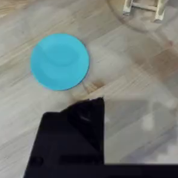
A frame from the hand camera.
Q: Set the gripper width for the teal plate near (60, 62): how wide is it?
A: About 115 mm across.
